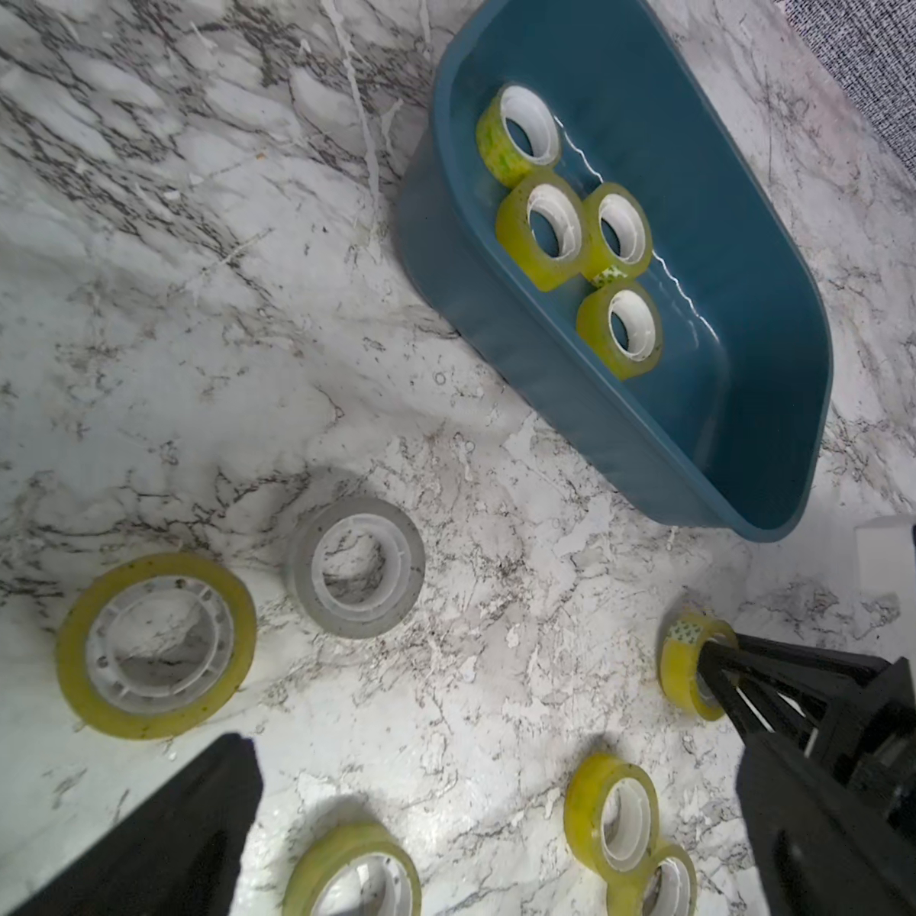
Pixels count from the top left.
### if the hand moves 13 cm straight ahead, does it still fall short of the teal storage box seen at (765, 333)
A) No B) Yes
B

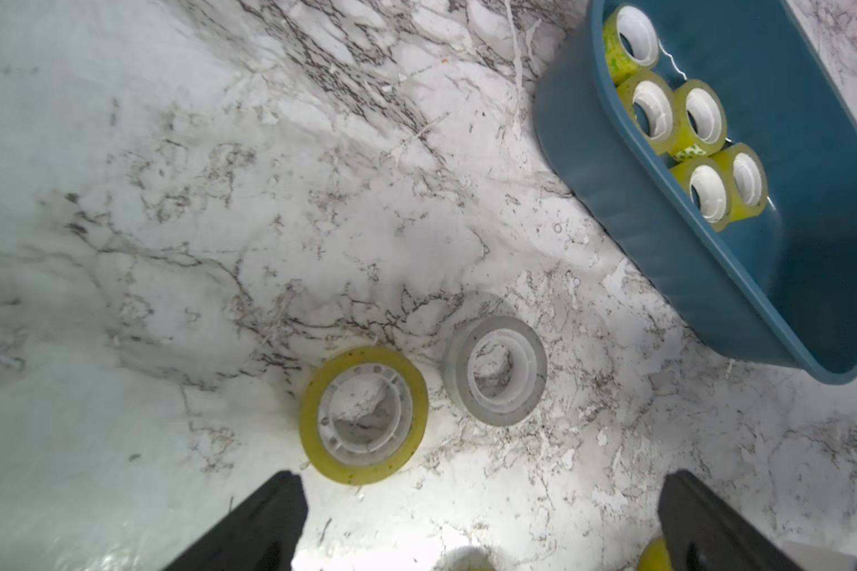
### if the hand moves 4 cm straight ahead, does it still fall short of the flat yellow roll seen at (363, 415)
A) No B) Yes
B

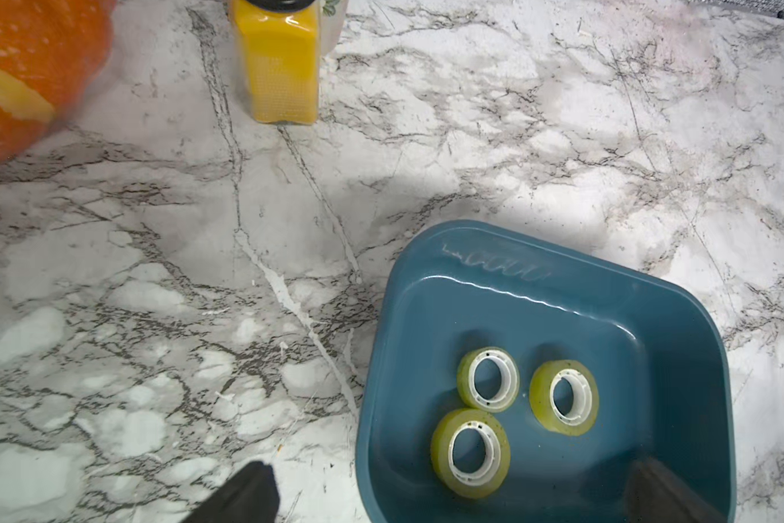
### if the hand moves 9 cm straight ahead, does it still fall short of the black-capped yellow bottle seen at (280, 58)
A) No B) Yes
B

